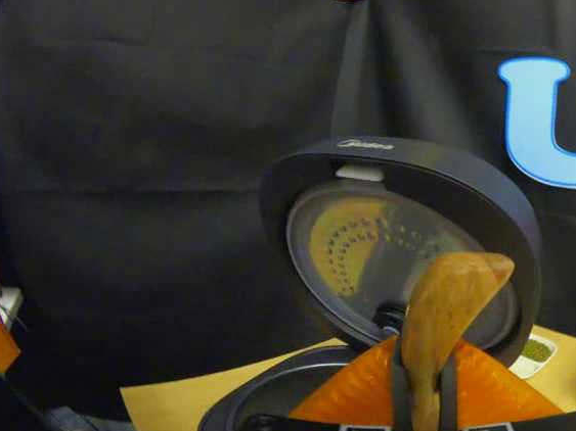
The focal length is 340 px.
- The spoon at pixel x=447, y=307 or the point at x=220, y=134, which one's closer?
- The spoon at pixel x=447, y=307
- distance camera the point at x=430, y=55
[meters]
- 0.629 meters
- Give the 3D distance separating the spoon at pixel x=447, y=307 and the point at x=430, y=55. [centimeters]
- 75.5 centimeters
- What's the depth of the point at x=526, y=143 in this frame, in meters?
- 0.506 meters
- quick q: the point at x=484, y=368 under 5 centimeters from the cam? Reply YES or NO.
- NO
